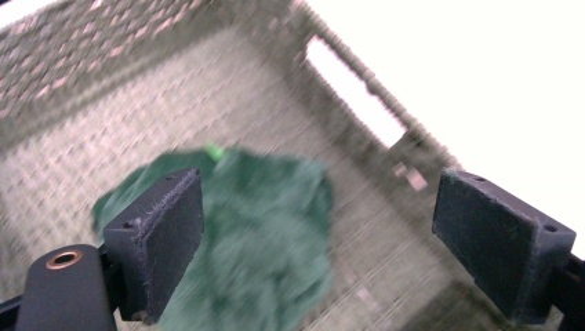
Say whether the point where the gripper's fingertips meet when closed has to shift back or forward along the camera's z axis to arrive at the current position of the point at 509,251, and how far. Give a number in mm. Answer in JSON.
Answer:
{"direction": "back", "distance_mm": 44}

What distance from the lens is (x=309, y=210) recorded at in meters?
0.23

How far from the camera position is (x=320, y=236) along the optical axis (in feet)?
0.73

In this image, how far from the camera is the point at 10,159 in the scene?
0.839ft

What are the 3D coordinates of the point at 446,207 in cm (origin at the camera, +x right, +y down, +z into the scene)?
(4.8, 1.3, 9.3)

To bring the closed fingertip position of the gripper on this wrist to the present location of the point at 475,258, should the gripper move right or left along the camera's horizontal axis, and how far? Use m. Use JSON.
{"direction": "right", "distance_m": 0.040}

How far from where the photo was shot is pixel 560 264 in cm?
6.4

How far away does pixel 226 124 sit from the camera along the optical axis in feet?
0.85

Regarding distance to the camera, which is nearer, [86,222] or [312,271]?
[312,271]

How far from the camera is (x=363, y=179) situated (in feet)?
0.80

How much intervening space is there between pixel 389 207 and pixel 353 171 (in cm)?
4.0

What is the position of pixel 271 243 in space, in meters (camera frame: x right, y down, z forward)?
(-0.016, 0.057, 0.218)

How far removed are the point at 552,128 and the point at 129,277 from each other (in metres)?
0.33

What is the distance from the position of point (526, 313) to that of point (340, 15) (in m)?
0.29

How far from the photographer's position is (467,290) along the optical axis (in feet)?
0.71

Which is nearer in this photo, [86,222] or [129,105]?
[86,222]

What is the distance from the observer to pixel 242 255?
0.21m

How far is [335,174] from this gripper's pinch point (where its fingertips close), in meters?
0.14

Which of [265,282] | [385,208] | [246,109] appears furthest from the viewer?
[246,109]

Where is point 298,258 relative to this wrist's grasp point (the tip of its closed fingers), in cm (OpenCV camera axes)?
(-0.5, 5.9, 10.2)

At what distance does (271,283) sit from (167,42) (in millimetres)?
238

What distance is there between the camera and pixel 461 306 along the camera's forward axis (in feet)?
0.72

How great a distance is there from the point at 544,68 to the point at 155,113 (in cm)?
36.0

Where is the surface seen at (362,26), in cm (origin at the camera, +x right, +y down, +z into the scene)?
(6.8, -13.6, 29.3)

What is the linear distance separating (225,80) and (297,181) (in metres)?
0.12

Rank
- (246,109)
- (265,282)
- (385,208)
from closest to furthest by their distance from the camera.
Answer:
1. (265,282)
2. (385,208)
3. (246,109)
